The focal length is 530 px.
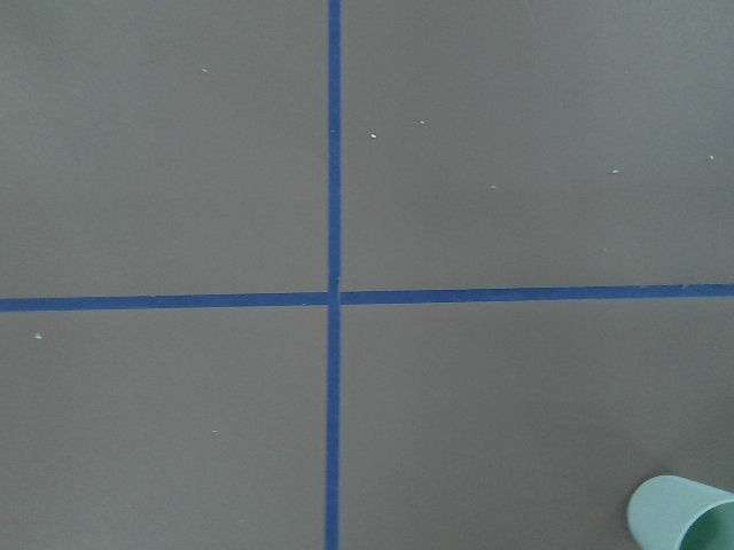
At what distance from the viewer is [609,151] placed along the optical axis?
0.420 metres

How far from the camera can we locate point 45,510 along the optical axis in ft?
1.319

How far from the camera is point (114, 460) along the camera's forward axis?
405 mm

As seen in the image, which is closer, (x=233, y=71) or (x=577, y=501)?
(x=577, y=501)

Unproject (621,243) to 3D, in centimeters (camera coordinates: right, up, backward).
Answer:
(19.8, 2.6, -41.4)

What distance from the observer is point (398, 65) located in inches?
16.84

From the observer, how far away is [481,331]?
41.0 cm

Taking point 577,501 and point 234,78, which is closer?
point 577,501

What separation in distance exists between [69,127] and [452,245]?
0.321 metres

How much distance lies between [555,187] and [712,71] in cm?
16.0

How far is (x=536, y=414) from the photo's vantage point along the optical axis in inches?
15.91

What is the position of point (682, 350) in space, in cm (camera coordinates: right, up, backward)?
(24.1, -5.6, -40.6)

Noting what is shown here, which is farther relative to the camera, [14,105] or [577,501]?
[14,105]

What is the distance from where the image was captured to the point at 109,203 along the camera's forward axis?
1.384ft

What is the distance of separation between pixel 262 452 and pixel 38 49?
37.1cm

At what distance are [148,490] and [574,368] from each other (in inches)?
13.24

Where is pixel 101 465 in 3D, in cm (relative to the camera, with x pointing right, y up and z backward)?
(-20.2, -14.4, -40.4)

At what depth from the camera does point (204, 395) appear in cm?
40.8

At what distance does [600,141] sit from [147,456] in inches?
16.87

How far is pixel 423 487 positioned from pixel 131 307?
263mm

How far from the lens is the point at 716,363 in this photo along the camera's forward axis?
0.405m
